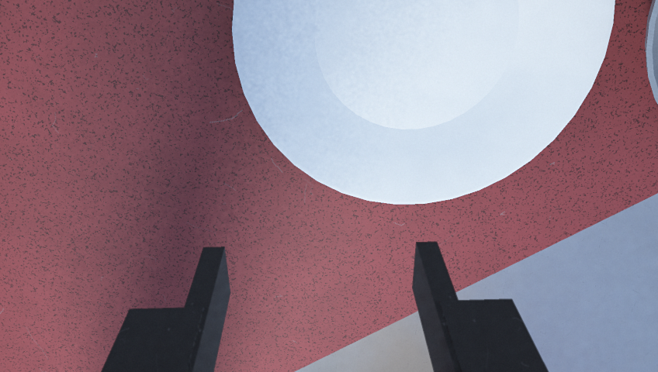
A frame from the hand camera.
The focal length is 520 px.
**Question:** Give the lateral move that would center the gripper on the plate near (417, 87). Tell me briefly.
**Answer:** 0.062 m to the right, roughly.

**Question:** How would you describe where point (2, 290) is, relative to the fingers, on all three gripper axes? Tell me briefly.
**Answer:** 0.240 m to the left, 0.177 m down and 0.208 m forward to get there.

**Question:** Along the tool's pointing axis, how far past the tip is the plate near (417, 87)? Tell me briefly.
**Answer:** 0.201 m from the fingertips.

